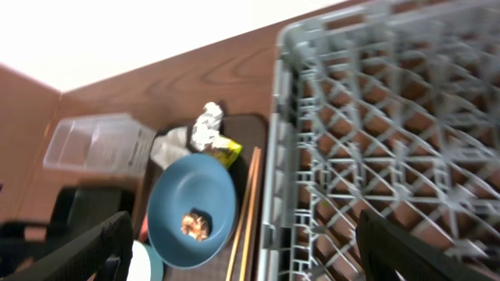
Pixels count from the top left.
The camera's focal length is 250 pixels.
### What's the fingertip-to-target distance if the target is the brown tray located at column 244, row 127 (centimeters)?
approx 42.4 cm

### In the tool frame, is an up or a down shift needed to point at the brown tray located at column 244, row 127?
down

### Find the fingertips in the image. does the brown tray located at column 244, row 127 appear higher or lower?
higher

